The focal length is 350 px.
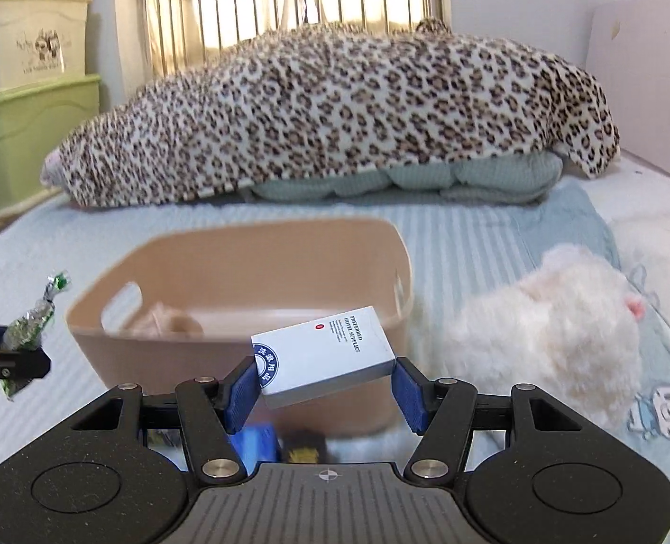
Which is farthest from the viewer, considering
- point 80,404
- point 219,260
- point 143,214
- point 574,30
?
point 574,30

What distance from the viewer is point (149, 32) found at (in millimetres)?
1333

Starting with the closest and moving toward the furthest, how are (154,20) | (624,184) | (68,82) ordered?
1. (624,184)
2. (68,82)
3. (154,20)

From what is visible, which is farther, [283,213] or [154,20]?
[154,20]

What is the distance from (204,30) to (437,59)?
1827 millimetres

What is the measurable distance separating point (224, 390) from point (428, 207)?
62.3 cm

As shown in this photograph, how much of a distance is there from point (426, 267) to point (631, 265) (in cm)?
33.3

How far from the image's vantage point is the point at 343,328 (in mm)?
143

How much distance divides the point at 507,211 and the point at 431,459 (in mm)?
678

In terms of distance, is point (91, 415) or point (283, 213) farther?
point (283, 213)

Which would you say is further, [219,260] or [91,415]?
[219,260]

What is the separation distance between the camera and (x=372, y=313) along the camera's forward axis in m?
0.147

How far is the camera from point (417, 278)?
18.29 inches

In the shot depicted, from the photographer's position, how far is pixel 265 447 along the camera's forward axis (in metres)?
0.228

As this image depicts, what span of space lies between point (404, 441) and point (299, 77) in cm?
66.2

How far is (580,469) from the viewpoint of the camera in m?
0.048

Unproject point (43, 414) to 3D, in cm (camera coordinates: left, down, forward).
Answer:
(32.4, 15.5, 26.9)

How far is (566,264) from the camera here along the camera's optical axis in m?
0.264

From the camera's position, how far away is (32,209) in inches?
36.95

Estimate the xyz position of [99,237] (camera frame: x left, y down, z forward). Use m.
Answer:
(0.538, -0.084, 0.680)

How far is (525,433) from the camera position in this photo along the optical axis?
0.064m

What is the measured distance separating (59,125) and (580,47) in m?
2.096

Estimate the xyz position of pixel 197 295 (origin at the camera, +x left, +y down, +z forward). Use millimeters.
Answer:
(176, 30, 430)
